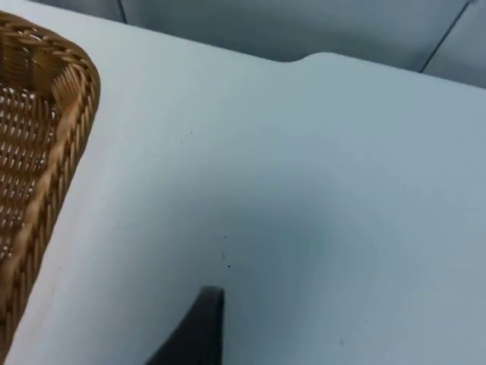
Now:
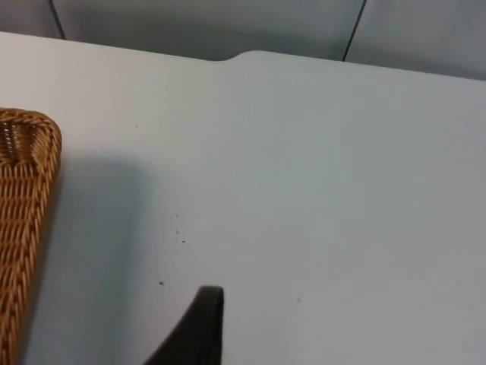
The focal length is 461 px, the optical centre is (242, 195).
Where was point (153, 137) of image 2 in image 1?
[207, 144]
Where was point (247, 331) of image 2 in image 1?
out of view
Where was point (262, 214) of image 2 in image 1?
[311, 244]
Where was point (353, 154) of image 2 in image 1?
[419, 186]
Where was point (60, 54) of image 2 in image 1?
[119, 39]
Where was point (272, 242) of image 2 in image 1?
[319, 277]
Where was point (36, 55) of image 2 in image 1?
[94, 37]
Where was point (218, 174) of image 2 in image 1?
[270, 193]
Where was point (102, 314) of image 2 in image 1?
[139, 332]
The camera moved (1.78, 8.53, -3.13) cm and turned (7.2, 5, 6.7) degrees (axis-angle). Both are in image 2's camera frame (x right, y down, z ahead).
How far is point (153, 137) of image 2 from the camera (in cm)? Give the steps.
Match in image 1: (207, 144)
Lens distortion: small
With the camera's turn undone = (207, 144) rotated by (-7.2, -5, -6.7) degrees = (164, 209)
Parallax in y = 209 - 137 = 72 px
Pixels from centre = 209 - 195 = 14 px
Depth = (focal length * move down - pixels from centre * move ahead) / parallax = (461 * 8.53 - 14 * (-3.13)) / 72 = (3932.33 - (-43.82)) / 72 = 3976.15 / 72 = 55.2 cm
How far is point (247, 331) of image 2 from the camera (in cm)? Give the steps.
Match in image 1: out of view, so can't triangulate
Depth by eye ≈ 45.2 cm
